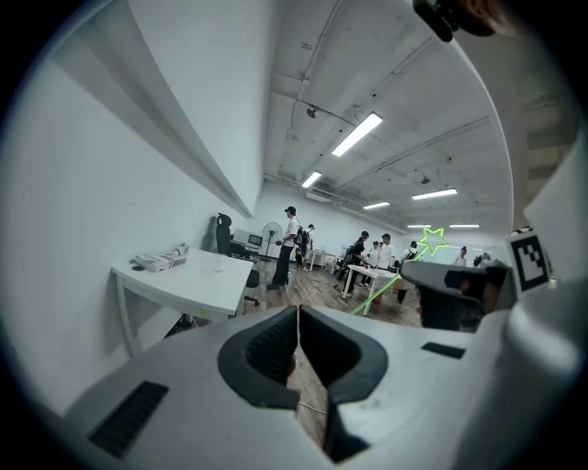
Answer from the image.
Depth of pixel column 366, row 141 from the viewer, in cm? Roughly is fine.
252 cm
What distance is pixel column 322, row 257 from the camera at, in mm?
5865 mm
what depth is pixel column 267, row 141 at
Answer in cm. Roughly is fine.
294 cm
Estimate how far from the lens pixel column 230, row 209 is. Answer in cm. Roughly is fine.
228 cm
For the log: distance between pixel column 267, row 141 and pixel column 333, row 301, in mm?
3917 mm
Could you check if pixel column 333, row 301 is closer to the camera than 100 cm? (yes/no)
no
